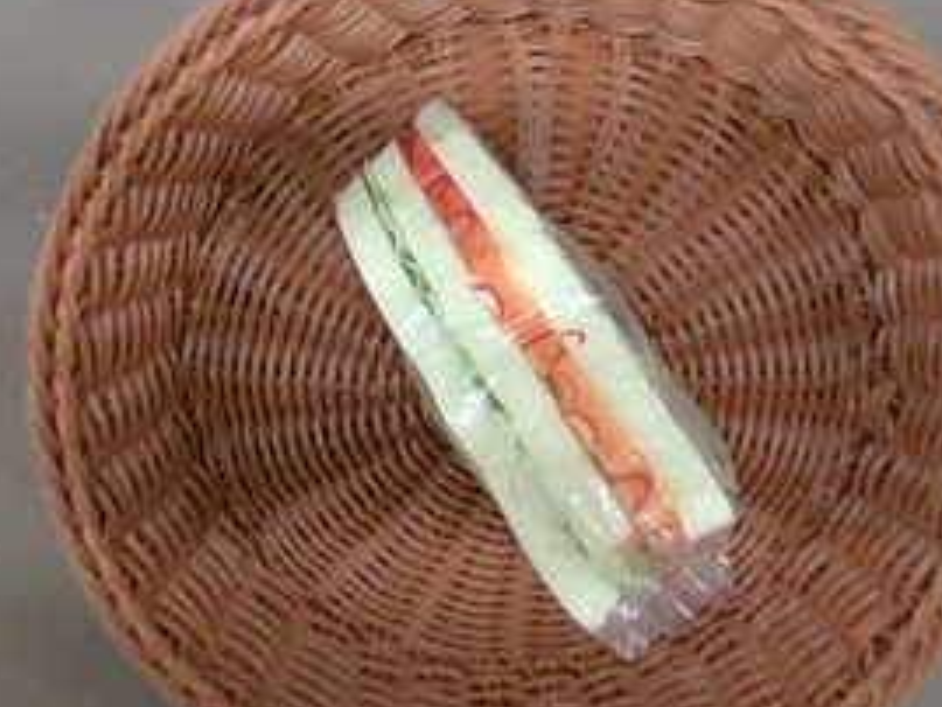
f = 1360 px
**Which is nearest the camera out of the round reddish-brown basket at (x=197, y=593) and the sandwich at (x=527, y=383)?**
Should be the sandwich.

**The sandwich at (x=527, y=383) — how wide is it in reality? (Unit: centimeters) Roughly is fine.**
About 6 cm, judging by the image.

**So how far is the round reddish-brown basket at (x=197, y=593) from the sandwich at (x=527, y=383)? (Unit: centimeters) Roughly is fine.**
They're about 15 cm apart.

